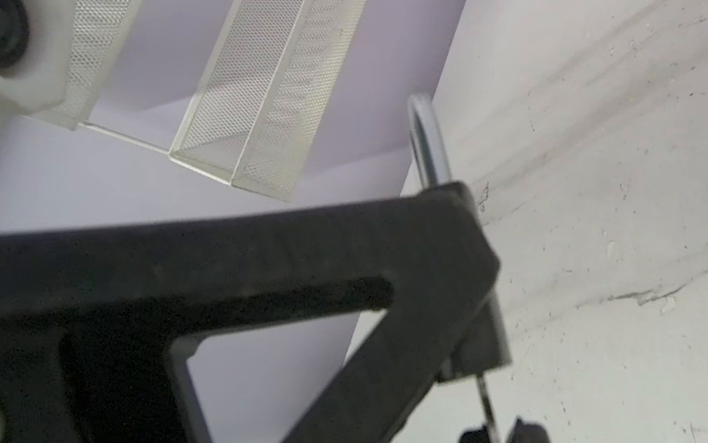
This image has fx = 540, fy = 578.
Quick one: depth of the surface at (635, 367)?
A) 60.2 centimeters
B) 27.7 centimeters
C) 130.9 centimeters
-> B)
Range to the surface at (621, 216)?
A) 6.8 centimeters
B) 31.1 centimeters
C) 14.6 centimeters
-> B)
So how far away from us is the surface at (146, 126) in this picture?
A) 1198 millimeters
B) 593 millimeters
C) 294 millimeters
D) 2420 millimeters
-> B)
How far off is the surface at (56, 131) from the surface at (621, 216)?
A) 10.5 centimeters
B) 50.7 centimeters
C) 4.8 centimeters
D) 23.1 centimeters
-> B)
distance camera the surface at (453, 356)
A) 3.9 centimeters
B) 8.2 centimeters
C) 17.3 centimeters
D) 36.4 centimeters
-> B)
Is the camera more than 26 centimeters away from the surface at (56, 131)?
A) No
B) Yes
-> B)
